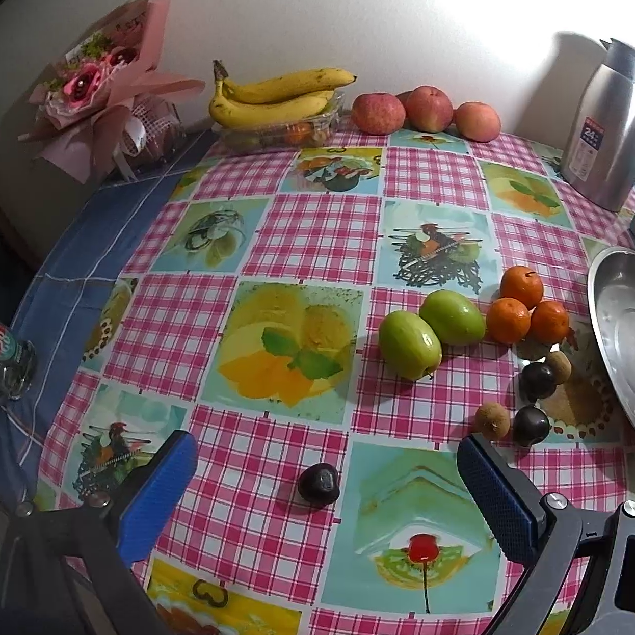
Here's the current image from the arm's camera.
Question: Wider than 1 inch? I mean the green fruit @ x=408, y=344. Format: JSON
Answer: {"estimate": true}

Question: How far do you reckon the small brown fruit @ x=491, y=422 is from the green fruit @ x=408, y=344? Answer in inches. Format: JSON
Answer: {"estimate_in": 3.0}

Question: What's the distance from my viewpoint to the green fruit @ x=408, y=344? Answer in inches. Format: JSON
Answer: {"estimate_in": 7.8}

